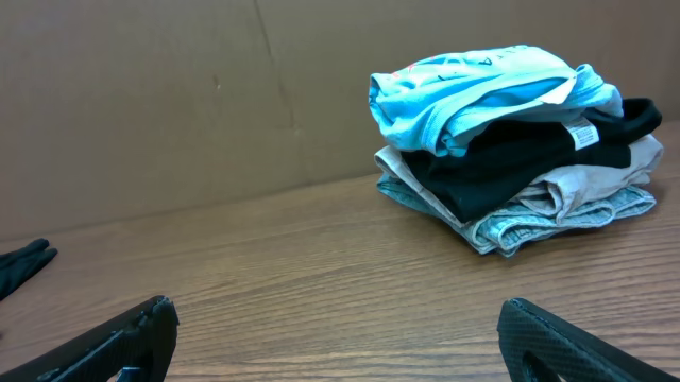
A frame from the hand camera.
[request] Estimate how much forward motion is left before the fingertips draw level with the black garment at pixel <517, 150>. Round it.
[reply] That'd be 0.24 meters.
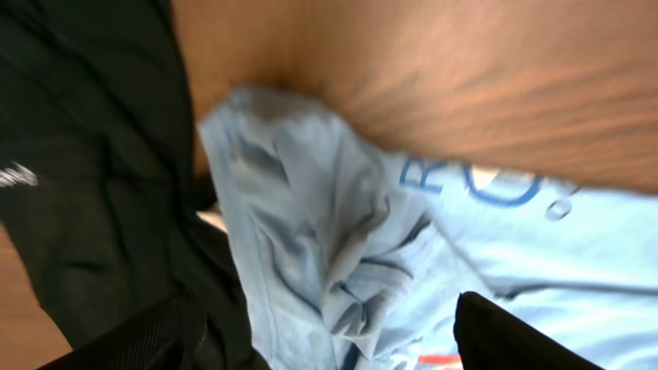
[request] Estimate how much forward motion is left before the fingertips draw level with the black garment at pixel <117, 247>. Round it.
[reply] That'd be 0.15 meters.
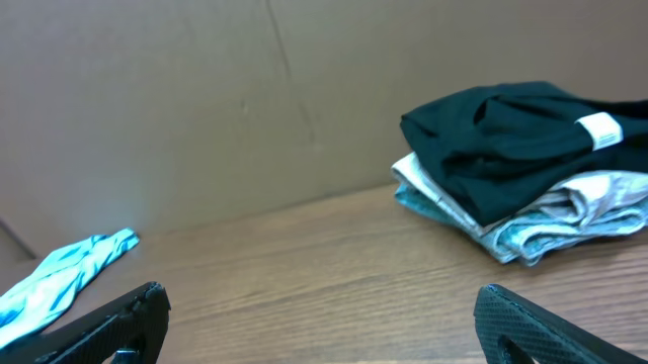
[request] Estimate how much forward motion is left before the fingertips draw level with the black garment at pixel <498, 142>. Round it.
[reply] That'd be 0.25 meters.
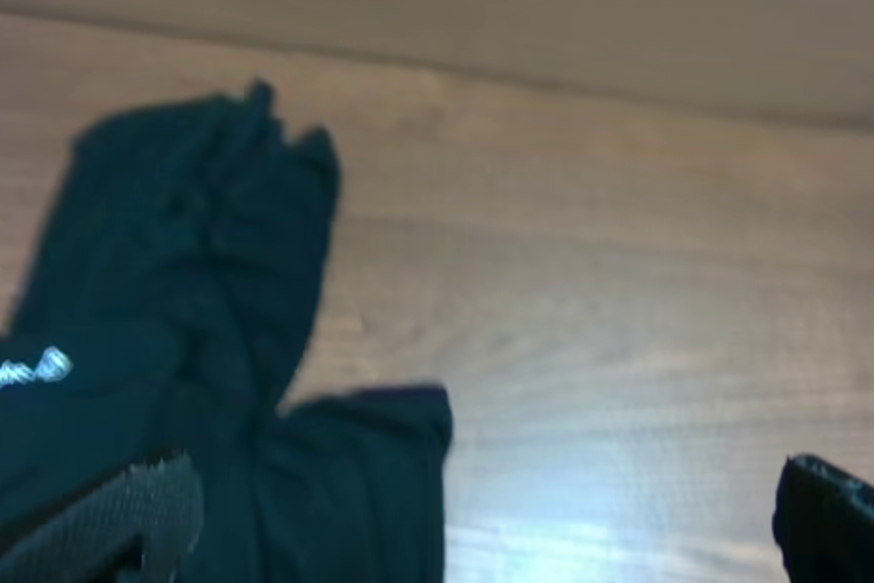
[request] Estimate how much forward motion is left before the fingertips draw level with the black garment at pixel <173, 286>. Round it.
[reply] That'd be 0.27 meters.
